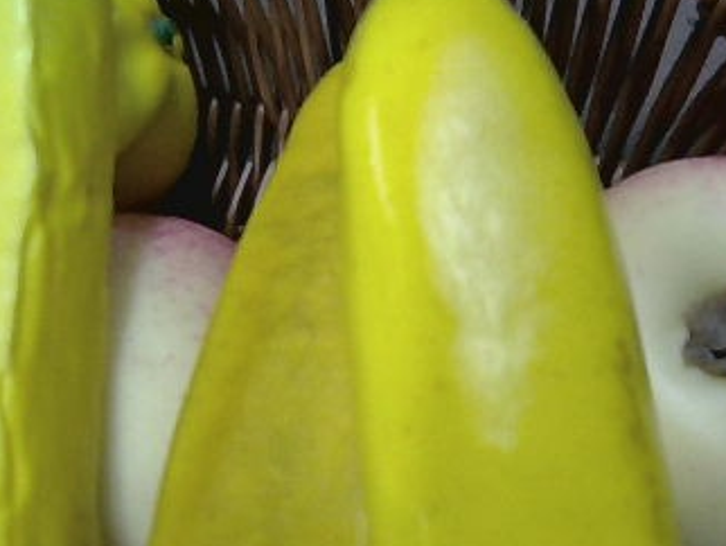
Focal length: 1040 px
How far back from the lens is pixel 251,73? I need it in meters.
Roughly 0.248 meters.
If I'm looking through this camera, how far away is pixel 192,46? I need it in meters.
Roughly 0.246 meters.
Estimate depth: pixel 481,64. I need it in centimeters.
Roughly 12.9 centimeters.
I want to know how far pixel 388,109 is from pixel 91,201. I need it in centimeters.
Roughly 6.2 centimeters.
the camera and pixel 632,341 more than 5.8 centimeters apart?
Yes.
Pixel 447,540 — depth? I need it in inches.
Roughly 4.5 inches.
